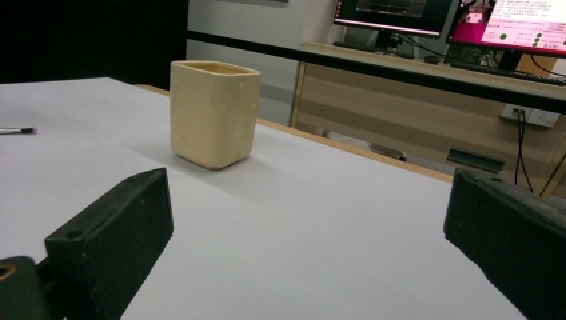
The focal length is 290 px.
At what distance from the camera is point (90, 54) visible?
1.398 meters

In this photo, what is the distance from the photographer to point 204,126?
0.307m

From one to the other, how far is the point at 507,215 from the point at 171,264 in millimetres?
194

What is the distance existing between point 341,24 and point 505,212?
188.8 centimetres

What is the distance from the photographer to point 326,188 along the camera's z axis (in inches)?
13.27

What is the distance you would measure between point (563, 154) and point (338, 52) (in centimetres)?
99.1

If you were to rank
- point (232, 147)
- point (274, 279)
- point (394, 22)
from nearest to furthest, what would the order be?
point (274, 279) → point (232, 147) → point (394, 22)

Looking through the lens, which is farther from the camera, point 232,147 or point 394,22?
point 394,22

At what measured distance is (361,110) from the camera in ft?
4.774

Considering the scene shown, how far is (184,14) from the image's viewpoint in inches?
64.34

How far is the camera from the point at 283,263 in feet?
0.713

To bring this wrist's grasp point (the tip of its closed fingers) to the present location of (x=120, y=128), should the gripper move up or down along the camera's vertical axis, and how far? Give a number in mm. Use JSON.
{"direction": "up", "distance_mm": 50}

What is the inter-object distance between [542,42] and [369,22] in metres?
0.801

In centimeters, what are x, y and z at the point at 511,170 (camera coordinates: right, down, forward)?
(96.7, 4.4, 121.2)

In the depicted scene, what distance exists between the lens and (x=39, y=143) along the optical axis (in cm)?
33.3

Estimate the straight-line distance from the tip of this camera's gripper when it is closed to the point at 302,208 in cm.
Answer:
18.3

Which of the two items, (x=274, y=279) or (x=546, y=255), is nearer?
(x=546, y=255)

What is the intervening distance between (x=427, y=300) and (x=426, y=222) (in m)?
0.114

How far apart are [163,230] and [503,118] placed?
56.71 inches

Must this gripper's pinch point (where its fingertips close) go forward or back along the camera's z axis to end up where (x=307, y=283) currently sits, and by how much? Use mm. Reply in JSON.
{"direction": "forward", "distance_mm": 90}

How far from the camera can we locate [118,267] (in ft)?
0.209

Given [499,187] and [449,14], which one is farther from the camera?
[449,14]

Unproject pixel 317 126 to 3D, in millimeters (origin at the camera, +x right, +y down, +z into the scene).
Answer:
(190, -185, 1597)

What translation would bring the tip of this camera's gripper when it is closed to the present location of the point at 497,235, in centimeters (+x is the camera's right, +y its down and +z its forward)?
(4.5, 1.3, -4.0)

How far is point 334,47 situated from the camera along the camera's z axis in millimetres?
1406

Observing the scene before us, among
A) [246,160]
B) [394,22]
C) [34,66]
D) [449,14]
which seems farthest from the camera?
[394,22]

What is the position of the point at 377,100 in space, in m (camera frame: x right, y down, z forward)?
(0.458, -0.285, 1.400)
